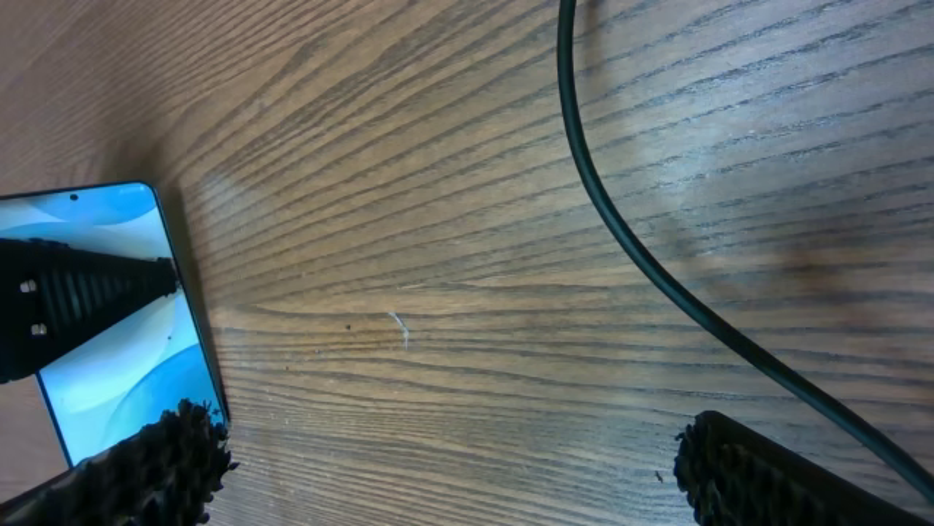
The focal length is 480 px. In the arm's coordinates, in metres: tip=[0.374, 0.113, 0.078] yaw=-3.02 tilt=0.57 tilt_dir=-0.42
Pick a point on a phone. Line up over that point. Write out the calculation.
Phone: pixel (140, 367)
Spot straight below the gripper: (580, 328)
Error right in the picture: about -0.234 m
Error up in the picture: about -0.049 m
Picture right, in the arm's axes = (cos(yaw), sin(yaw)) = (cos(-3.02), sin(-3.02)) = (-0.993, -0.121)
Picture up, in the arm's axes = (-sin(yaw), cos(yaw)) = (0.121, -0.993)
Move = error right * picture right + error up * picture up = -0.234 * (-0.993, -0.121) + (-0.049) * (0.121, -0.993) = (0.226, 0.077) m
New position = tip + move = (0.374, 0.113) + (0.226, 0.077) = (0.600, 0.190) m
Length of the move = sqrt(0.226^2 + 0.077^2) = 0.239 m
Lined up to begin with (within 0.02 m)? 0.239 >= 0.02, so no
